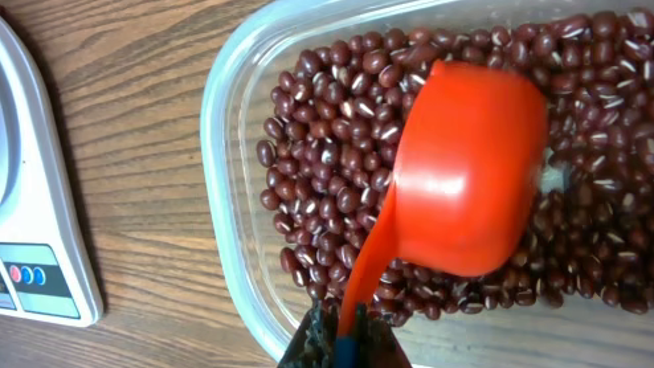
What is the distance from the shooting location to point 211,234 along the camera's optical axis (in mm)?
242

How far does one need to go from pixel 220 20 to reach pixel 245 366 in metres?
0.19

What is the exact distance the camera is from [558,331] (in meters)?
0.17

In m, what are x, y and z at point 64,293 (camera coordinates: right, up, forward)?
(-0.169, -0.070, 0.289)

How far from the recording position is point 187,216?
0.811 ft

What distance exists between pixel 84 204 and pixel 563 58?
0.940 feet

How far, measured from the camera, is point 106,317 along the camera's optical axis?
0.30 metres

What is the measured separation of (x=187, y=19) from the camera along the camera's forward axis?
21.8 cm

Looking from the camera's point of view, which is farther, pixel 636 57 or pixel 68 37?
pixel 68 37

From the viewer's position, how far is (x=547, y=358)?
0.17 metres

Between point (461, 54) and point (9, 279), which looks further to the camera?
point (9, 279)

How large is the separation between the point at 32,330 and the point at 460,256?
375mm

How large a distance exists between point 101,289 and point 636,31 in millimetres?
323

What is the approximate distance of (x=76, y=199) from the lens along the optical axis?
29.1cm

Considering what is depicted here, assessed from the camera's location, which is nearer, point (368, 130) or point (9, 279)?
point (368, 130)

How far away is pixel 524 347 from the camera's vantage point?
17.3 centimetres

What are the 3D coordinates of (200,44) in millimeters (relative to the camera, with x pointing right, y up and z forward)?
(-63, 70, 217)
